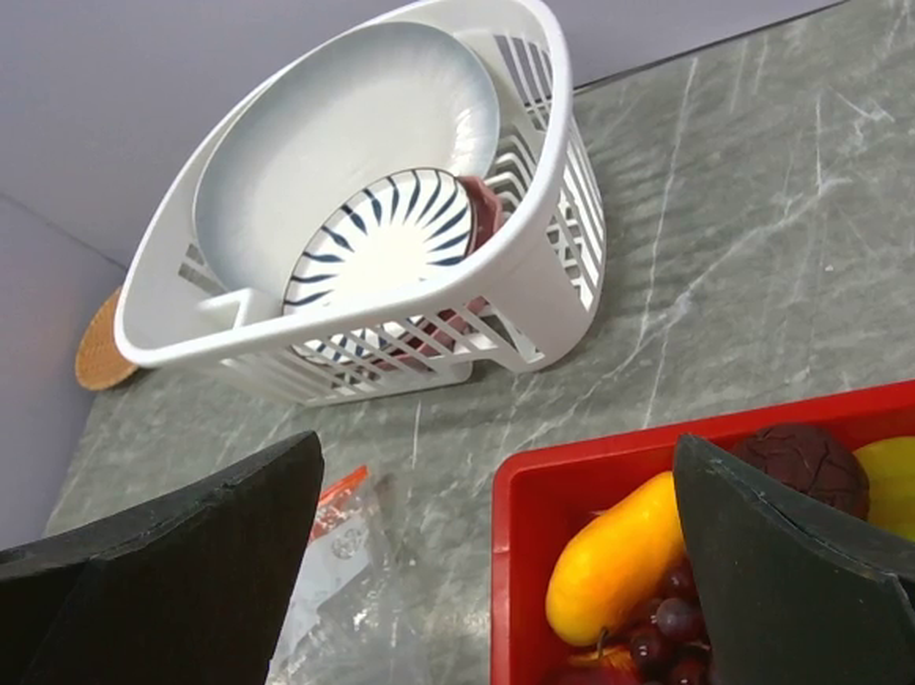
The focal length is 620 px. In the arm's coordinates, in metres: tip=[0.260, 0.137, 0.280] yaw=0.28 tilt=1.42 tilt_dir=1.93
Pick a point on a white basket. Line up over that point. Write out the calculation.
White basket: pixel (537, 274)
Where the gripper would land: (723, 616)
Error right in the picture: about -0.063 m
Error up in the picture: about 0.194 m
Picture right, in the arm's axes = (cos(yaw), sin(yaw)) = (cos(0.28), sin(0.28)) = (0.961, 0.276)
Picture up, in the arm's axes = (-sin(yaw), cos(yaw)) = (-0.276, 0.961)
Move = error right * picture right + error up * picture up = -0.063 * (0.961, 0.276) + 0.194 * (-0.276, 0.961) = (-0.114, 0.169) m
Goal = tip + move = (0.260, 0.137) + (-0.114, 0.169) = (0.146, 0.306) m
Length of the move = sqrt((-0.114)^2 + 0.169^2) = 0.204 m
Lined up before moving (within 0.02 m)? 0.204 >= 0.02, so no
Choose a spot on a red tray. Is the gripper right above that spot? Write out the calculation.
Red tray: pixel (547, 488)
Where the gripper would land: (723, 616)
Error right in the picture: about -0.085 m
Error up in the picture: about 0.073 m
Picture right, in the arm's axes = (cos(yaw), sin(yaw)) = (cos(0.28), sin(0.28)) = (0.961, 0.276)
Picture up, in the arm's axes = (-sin(yaw), cos(yaw)) = (-0.276, 0.961)
Move = error right * picture right + error up * picture up = -0.085 * (0.961, 0.276) + 0.073 * (-0.276, 0.961) = (-0.102, 0.047) m
Goal = tip + move = (0.260, 0.137) + (-0.102, 0.047) = (0.158, 0.184) m
Length of the move = sqrt((-0.102)^2 + 0.047^2) = 0.112 m
Lined up (within 0.02 m)? 0.112 >= 0.02, so no
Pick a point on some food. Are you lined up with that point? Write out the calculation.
Food: pixel (799, 455)
Where the gripper would land: (723, 616)
Error right in the picture: about 0.062 m
Error up in the picture: about 0.053 m
Picture right, in the arm's axes = (cos(yaw), sin(yaw)) = (cos(0.28), sin(0.28)) = (0.961, 0.276)
Picture up, in the arm's axes = (-sin(yaw), cos(yaw)) = (-0.276, 0.961)
Move = error right * picture right + error up * picture up = 0.062 * (0.961, 0.276) + 0.053 * (-0.276, 0.961) = (0.045, 0.068) m
Goal = tip + move = (0.260, 0.137) + (0.045, 0.068) = (0.305, 0.205) m
Length of the move = sqrt(0.045^2 + 0.068^2) = 0.082 m
Lined up (within 0.02 m)? 0.082 >= 0.02, so no
